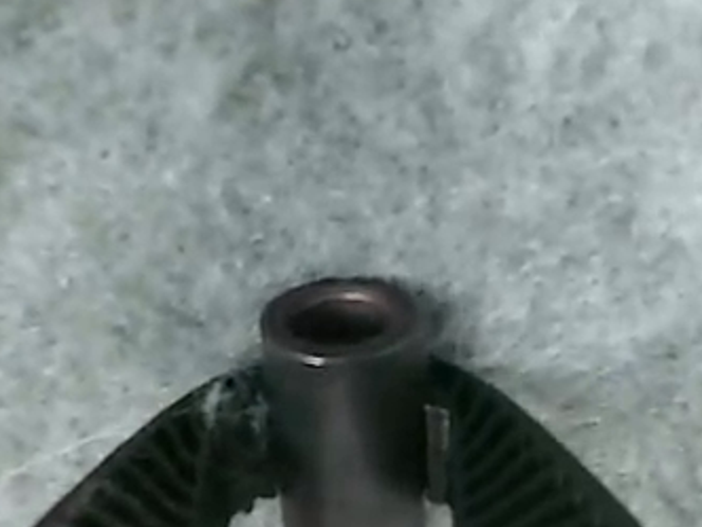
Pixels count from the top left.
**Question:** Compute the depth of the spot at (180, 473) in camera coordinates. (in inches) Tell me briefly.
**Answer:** The spot at (180, 473) is at a depth of 4.0 inches.

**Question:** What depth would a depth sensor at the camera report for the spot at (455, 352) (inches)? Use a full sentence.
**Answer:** From the look of it, the spot at (455, 352) is 4.6 inches from the camera.

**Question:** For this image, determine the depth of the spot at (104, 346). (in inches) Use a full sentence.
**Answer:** The distance from the camera to the spot at (104, 346) comes out to 4.5 inches.

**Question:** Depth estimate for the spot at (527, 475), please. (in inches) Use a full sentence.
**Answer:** The spot at (527, 475) has a depth from the camera of 4.0 inches.

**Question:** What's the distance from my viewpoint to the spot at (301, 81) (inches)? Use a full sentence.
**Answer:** The distance from the camera to the spot at (301, 81) is 3.9 inches.

